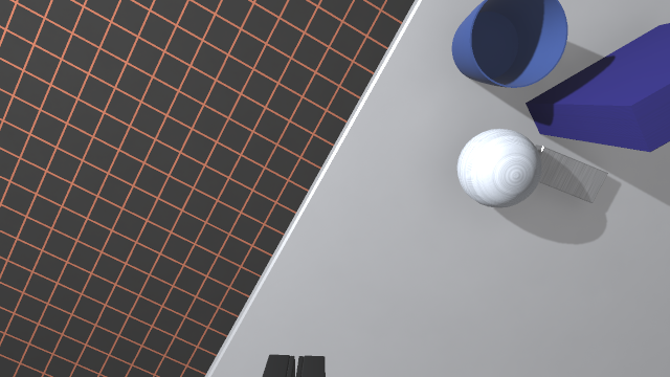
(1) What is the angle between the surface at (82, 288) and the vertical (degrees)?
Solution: 90°
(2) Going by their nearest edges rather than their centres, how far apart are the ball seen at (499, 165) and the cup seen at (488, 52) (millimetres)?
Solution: 29 millimeters
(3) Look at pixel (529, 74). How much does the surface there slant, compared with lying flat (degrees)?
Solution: 85°
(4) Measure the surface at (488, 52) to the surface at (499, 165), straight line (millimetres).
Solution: 92 millimeters
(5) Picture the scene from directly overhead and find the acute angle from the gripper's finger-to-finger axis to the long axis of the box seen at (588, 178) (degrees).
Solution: 20°
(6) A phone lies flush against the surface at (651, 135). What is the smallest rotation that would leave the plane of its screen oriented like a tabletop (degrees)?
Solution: 0°
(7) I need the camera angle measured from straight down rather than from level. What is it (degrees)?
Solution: 12°
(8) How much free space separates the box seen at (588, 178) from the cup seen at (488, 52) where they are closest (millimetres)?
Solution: 59 millimeters
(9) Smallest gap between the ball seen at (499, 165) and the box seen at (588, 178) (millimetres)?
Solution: 9 millimeters
